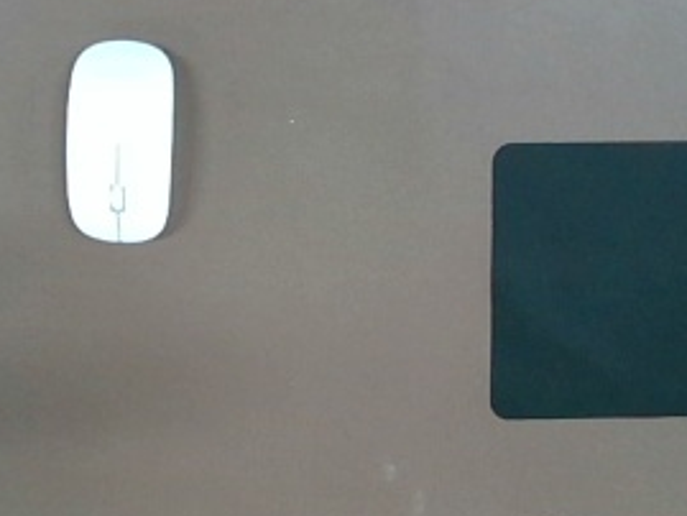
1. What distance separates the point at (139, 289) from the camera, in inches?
22.4 in
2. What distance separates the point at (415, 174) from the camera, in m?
0.562 m
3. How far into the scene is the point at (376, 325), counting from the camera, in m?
0.580 m
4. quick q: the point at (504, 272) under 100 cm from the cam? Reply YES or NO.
YES
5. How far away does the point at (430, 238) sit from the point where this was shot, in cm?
57.1 cm
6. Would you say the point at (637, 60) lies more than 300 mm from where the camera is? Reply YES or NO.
YES
